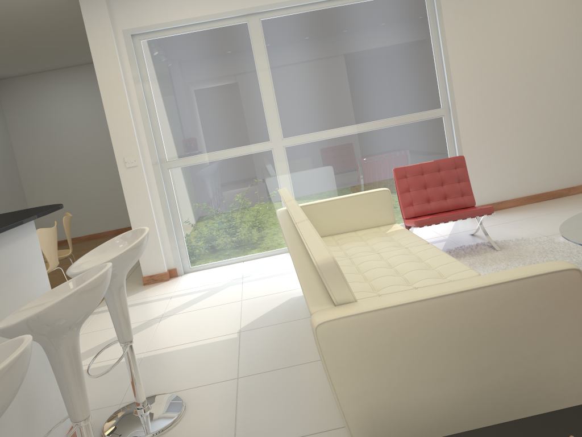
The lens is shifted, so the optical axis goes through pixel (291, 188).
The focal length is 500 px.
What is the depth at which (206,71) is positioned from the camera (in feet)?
17.9

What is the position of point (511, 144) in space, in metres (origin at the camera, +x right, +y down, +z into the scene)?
(2.52, -0.51, 5.75)

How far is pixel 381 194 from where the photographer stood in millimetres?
4198

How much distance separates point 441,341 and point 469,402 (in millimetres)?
251

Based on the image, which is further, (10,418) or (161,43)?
(161,43)

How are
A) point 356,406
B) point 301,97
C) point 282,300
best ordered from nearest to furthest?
point 356,406 < point 282,300 < point 301,97

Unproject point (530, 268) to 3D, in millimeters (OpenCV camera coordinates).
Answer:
(861, 286, 1808)

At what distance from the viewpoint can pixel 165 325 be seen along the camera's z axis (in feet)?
13.5

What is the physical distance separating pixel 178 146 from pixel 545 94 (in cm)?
418

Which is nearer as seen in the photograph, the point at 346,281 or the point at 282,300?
the point at 346,281

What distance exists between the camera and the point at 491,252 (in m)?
4.38

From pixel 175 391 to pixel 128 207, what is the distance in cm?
281

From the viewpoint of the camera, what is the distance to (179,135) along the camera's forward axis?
5.50 metres

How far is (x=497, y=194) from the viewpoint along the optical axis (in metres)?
5.80

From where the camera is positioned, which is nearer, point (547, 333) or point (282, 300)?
point (547, 333)

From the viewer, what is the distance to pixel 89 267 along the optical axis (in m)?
2.57

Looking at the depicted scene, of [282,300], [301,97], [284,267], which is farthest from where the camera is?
[301,97]

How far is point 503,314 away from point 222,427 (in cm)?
152

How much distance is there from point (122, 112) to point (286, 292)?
2589mm

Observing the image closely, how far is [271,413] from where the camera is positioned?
255 centimetres

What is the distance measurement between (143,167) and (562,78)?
479 centimetres

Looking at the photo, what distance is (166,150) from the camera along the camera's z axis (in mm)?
5509

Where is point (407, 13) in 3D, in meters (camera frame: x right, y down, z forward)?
(1.29, -1.93, 5.56)
